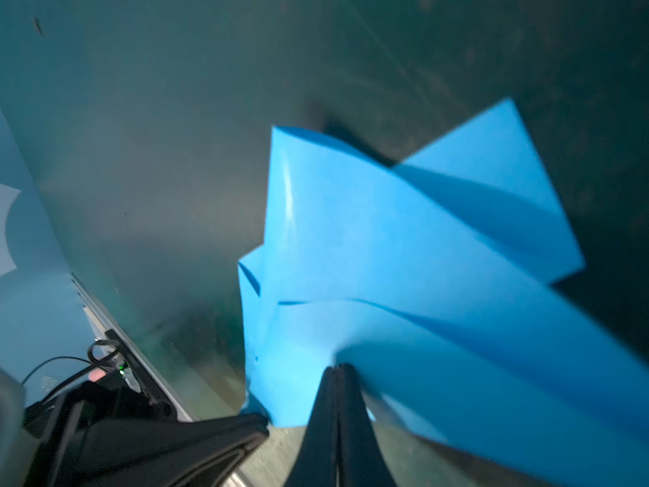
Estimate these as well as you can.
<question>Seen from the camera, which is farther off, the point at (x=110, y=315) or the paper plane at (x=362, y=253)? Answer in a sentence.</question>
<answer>When the point at (x=110, y=315) and the paper plane at (x=362, y=253) are compared by camera distance, the farther is the point at (x=110, y=315).</answer>
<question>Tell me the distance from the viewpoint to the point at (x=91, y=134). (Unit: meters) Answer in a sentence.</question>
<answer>The estimated depth of the point at (x=91, y=134) from the camera is 0.185 meters.</answer>
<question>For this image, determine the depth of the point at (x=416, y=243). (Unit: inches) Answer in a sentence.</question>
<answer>From where the picture was taken, the point at (x=416, y=243) is about 2.4 inches away.</answer>
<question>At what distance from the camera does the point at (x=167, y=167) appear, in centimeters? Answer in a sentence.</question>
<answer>Relative to the camera, the point at (x=167, y=167) sits at a depth of 13.0 centimeters.</answer>
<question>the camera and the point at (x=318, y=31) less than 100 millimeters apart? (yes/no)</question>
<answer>Yes</answer>
